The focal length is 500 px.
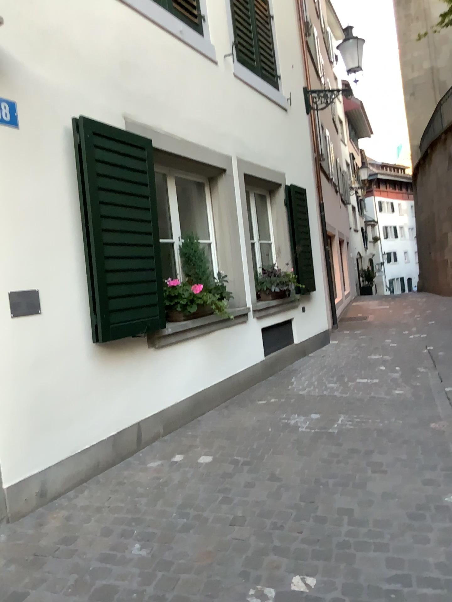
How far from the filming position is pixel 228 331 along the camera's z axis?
4.98 meters

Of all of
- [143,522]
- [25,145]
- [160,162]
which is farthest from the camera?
[160,162]

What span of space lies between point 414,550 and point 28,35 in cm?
352

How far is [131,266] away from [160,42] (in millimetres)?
2149

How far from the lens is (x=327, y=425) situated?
390 cm

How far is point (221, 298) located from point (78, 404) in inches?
78.8

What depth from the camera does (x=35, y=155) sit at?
3041mm

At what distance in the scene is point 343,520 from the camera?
2523 millimetres

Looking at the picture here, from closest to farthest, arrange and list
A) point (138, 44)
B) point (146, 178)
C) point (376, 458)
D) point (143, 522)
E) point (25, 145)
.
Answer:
point (143, 522), point (25, 145), point (376, 458), point (146, 178), point (138, 44)

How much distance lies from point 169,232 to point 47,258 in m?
1.85

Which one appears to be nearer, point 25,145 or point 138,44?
point 25,145

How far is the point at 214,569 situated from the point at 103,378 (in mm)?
1635

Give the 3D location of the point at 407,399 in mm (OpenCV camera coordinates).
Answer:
(1601, 926, 4398)

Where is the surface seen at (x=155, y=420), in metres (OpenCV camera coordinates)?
(-0.55, 0.99, 3.93)

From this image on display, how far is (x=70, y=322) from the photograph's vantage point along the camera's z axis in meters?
3.23

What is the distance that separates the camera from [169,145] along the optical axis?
4461 millimetres

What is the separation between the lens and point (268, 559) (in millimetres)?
2229

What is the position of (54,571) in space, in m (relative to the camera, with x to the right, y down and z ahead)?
(-0.76, 1.24, 2.24)

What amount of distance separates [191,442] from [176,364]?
764 mm

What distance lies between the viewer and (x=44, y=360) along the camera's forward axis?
3.01 m

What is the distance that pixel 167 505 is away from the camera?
277 cm

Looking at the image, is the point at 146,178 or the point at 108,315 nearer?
the point at 108,315

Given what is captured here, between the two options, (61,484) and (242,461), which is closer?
(61,484)
